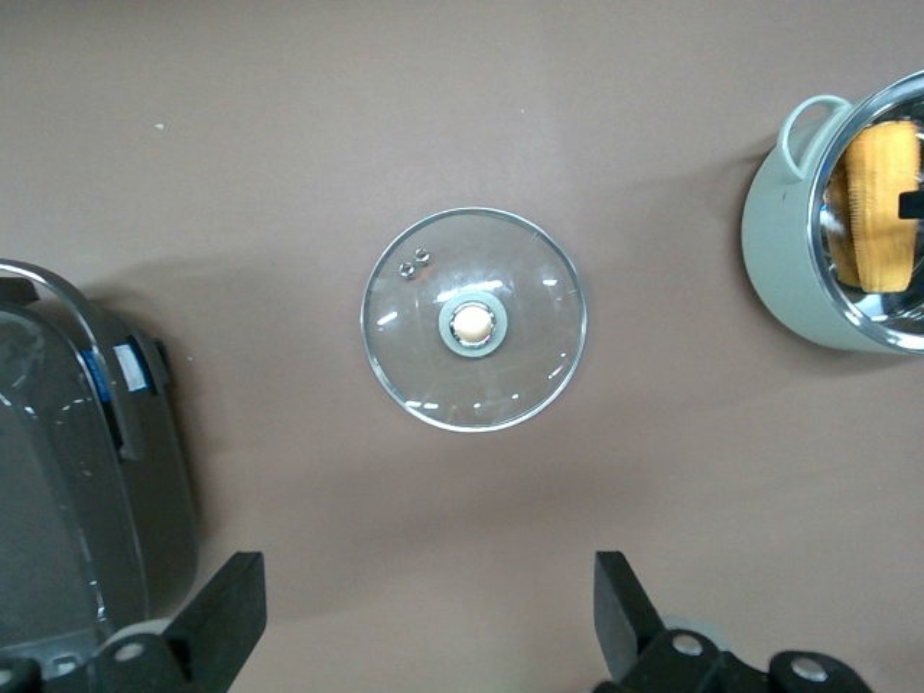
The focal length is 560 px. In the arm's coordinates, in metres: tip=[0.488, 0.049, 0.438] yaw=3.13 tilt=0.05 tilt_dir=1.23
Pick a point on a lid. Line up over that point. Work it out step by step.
Lid: pixel (472, 303)
Going straight down, the gripper lands at: (463, 357)
Gap right in the picture: about 0.010 m
Gap up in the picture: about 0.056 m
Picture right, in the arm's axes = (cos(yaw), sin(yaw)) = (cos(3.13), sin(3.13)) = (-1.000, 0.012)
Picture up, in the arm's axes = (-sin(yaw), cos(yaw)) = (-0.012, -1.000)
Move = gap right * picture right + gap up * picture up = 0.010 * (-1.000, 0.012) + 0.056 * (-0.012, -1.000) = (-0.011, -0.056) m
New position = tip + move = (0.488, 0.049) + (-0.011, -0.056) = (0.477, -0.007) m
Length of the move = sqrt((-0.011)^2 + (-0.056)^2) = 0.057 m
Lined up already (within 0.02 m)? 0.057 >= 0.02, so no
